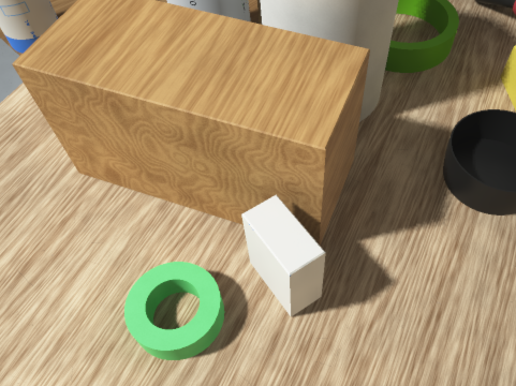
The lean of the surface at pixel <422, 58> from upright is 0 degrees.
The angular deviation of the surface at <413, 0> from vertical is 0 degrees.
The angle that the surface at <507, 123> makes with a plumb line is 4 degrees.
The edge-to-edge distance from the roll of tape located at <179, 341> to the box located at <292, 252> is 28 mm.
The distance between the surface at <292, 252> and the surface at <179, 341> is 83 mm.
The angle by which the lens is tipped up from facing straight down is 36 degrees.
